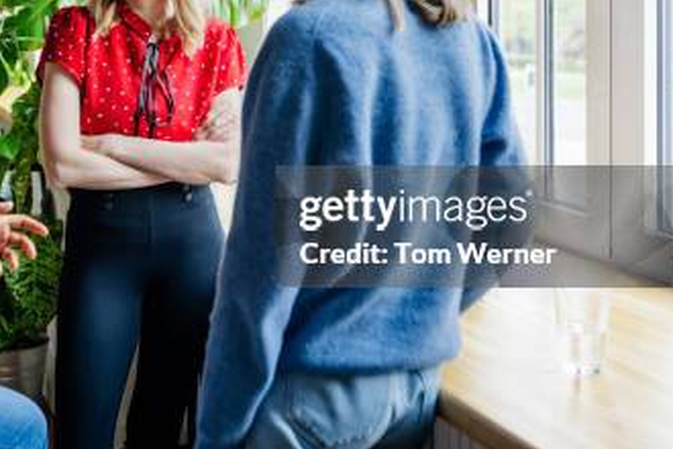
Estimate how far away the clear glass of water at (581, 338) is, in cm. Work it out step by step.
Edges: (580, 288), (580, 377)
Actual span ≈ 13.1 cm
Span in the image = 377 - 288 = 89 px
Focal length ≈ 1170 px
Distance = focal length × actual span / span in the image = 1170 × 13.1 / 89 = 172.2 cm
